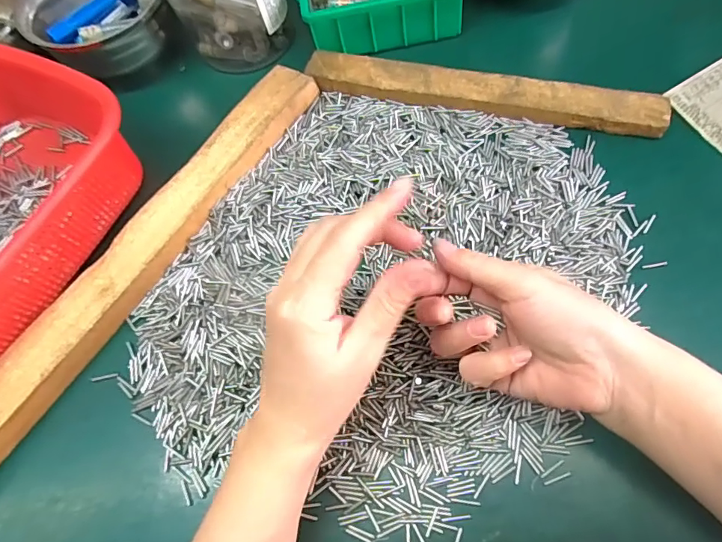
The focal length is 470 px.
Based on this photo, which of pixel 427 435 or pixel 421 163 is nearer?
pixel 427 435

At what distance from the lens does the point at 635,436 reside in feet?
0.765

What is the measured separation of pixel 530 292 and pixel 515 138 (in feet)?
0.627

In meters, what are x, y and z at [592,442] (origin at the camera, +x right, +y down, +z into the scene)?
(0.144, 0.107, 0.276)

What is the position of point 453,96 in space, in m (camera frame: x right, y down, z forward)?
(0.079, -0.147, 0.387)

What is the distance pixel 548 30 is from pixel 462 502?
45.4 centimetres

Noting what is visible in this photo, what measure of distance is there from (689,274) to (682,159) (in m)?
0.101

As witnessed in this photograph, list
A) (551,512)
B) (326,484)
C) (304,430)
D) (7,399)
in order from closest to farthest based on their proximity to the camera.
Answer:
(304,430), (551,512), (326,484), (7,399)

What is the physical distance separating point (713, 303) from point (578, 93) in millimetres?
191

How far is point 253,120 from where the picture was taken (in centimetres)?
39.9

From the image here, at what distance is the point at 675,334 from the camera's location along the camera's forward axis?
0.965 feet

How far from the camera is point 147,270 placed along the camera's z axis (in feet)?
1.189

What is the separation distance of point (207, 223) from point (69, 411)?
6.41 inches

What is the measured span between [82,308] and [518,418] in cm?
31.0

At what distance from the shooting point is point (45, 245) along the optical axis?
1.135 feet

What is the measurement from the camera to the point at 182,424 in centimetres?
32.5

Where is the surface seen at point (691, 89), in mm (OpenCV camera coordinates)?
(275, -151, 360)

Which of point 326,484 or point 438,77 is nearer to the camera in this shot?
point 326,484

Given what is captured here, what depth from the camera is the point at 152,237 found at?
0.369 meters

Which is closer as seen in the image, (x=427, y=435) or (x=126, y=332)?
(x=427, y=435)

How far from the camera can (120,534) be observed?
0.308m

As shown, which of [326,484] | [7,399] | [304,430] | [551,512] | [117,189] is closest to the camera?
[304,430]

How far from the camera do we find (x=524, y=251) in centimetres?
32.2
